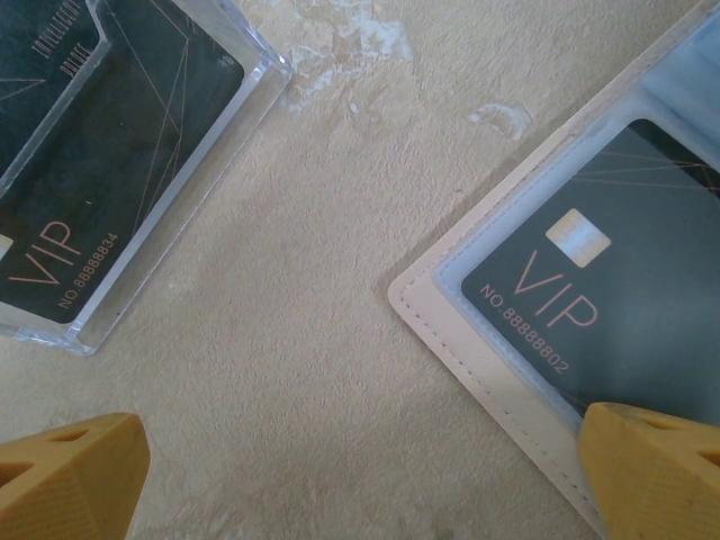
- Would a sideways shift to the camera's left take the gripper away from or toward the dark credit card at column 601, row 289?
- away from
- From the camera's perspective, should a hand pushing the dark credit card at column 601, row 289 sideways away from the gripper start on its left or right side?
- left
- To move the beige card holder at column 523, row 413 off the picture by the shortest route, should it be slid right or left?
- right
